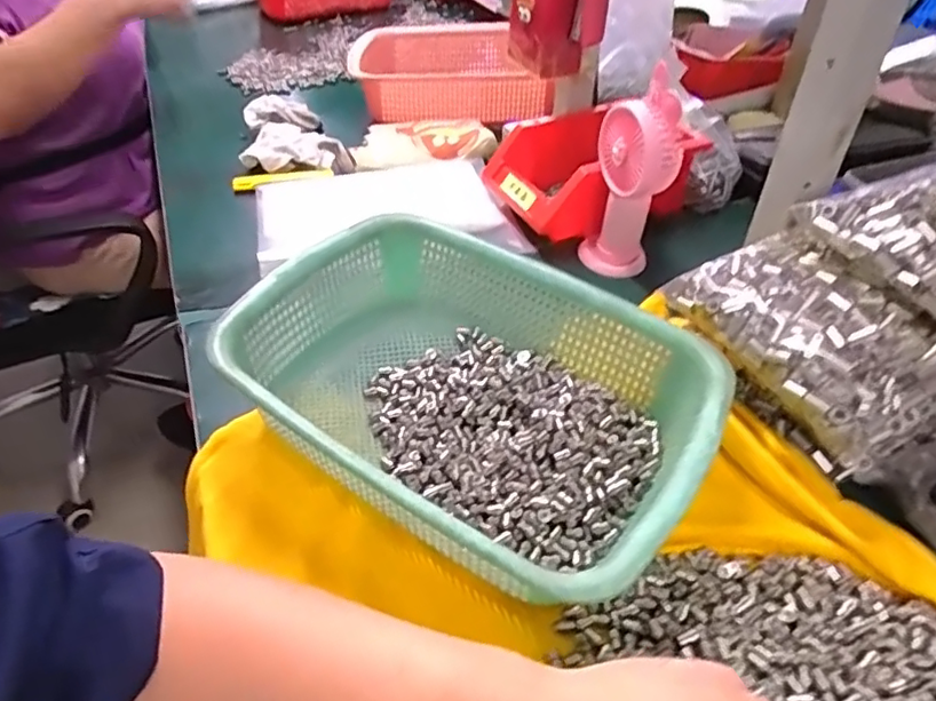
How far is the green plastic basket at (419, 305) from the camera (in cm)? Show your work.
Opposite edges: (254, 285), (688, 509)
Physical size ≈ 32.1 cm
Apparent size = sqrt((688 - 254)^2 + (509 - 285)^2) = 488 px
Focal length ≈ 660 px
Distance = focal length * physical size / apparent size = 660 * 32.1 / 488 = 43.4 cm
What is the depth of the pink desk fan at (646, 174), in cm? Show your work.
Opposite edges: (675, 89), (584, 266)
Physical size ≈ 16.8 cm
Apparent size = sqrt((675 - 584)^2 + (266 - 89)^2) = 199 px
Distance = focal length * physical size / apparent size = 660 * 16.8 / 199 = 55.7 cm
